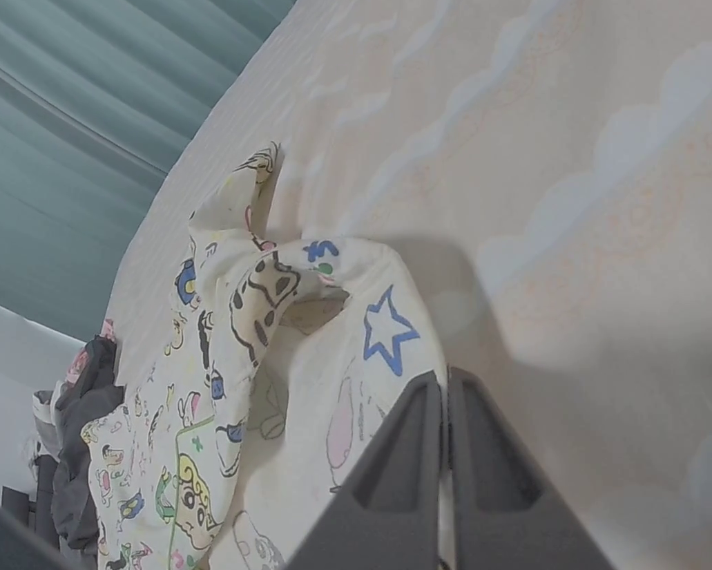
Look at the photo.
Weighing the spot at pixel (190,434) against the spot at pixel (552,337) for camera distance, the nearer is the spot at pixel (552,337).
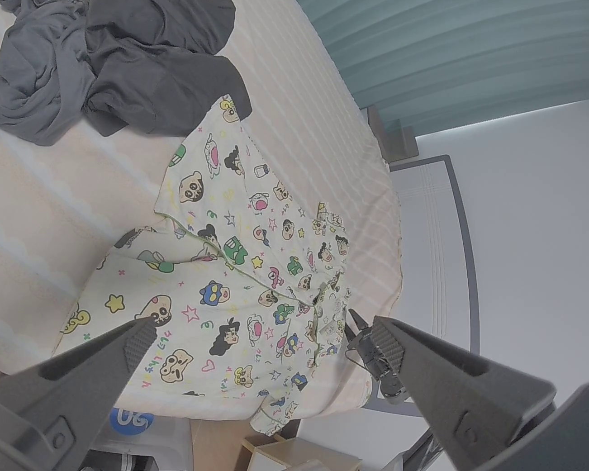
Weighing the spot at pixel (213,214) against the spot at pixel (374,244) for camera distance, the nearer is the spot at pixel (213,214).
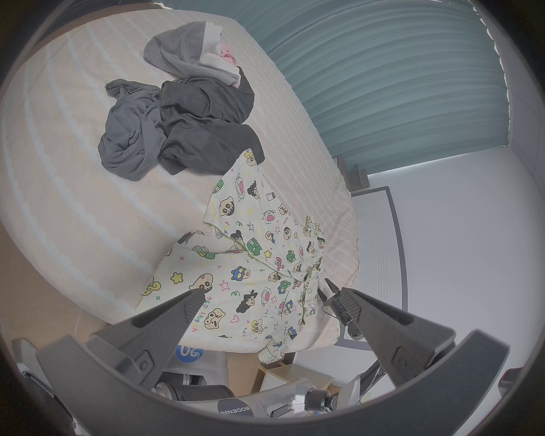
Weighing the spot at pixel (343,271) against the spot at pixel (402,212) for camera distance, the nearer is the spot at pixel (343,271).
